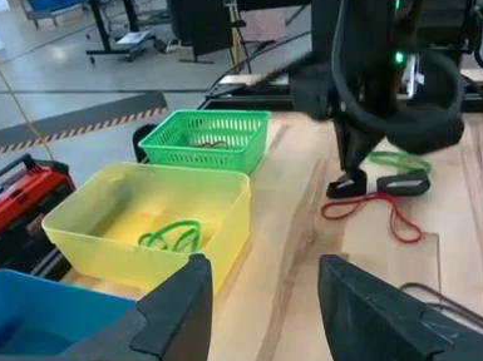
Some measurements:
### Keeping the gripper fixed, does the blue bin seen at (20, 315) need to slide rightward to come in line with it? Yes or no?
Yes.

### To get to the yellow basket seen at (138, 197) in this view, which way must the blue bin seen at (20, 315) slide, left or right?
Right.

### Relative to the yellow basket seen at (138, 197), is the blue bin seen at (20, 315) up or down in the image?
Down.

